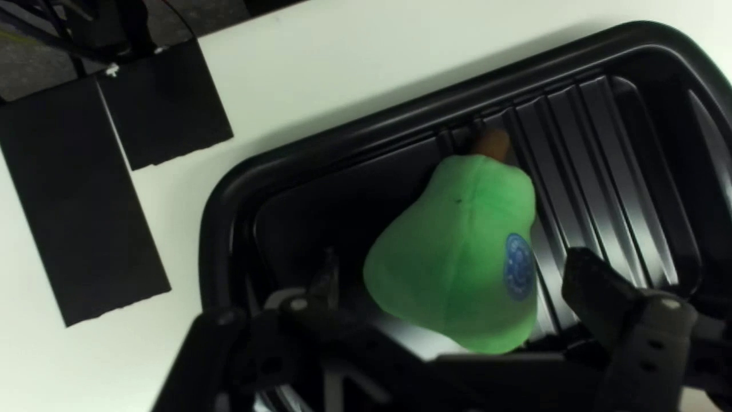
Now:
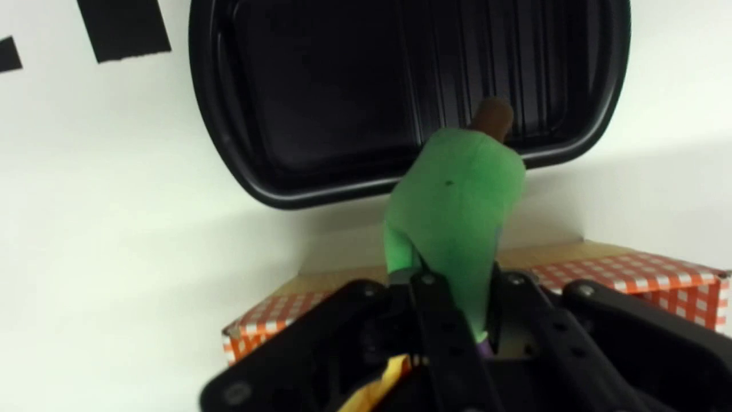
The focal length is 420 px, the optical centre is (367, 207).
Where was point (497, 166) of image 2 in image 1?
moved
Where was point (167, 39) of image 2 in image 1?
[167, 281]
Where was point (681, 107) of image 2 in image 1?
out of view
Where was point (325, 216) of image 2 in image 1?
out of view
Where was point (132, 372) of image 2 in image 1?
out of view
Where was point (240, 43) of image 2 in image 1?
[271, 268]
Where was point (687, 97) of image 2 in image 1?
out of view
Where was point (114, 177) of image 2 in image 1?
out of view
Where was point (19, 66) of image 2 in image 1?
out of view
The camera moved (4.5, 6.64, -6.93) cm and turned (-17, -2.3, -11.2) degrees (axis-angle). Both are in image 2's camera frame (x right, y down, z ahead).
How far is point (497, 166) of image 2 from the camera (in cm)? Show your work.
In image 1: it moved, so can't triangulate
Depth by eye ≈ 15.6 cm
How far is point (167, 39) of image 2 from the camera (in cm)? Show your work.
In image 1: (167, 281)
Lens distortion: small
With the camera's turn undone = (167, 281) rotated by (17, 2.3, 11.2) degrees = (188, 118)
Shift in y = 118 - 39 = 79 px
Pixels from centre = 118 - 207 = -89 px
Depth = (focal length * move down - pixels from centre * move ahead) / shift = (420 * 6.64 - (-89) * (-6.93)) / 79 = (2788.8 - 616.77) / 79 = 2172.03 / 79 = 27.5 cm
